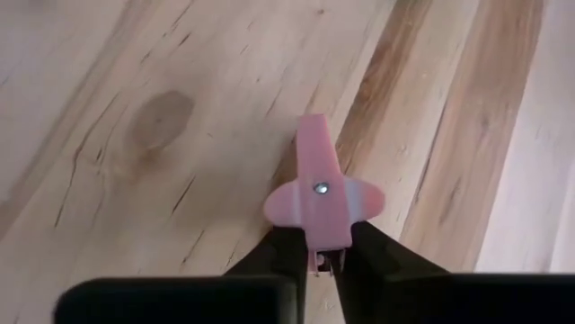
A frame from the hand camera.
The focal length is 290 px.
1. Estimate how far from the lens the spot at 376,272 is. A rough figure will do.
Roughly 6 centimeters.
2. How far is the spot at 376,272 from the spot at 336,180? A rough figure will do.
Roughly 4 centimeters.
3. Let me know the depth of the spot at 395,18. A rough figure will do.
Roughly 14 centimeters.
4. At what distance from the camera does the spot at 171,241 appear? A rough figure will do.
Roughly 10 centimeters.
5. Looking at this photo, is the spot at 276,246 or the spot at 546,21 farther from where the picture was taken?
The spot at 546,21.
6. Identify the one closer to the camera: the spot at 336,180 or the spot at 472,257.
The spot at 336,180.
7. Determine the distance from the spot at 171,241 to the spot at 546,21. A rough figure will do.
Roughly 23 centimeters.
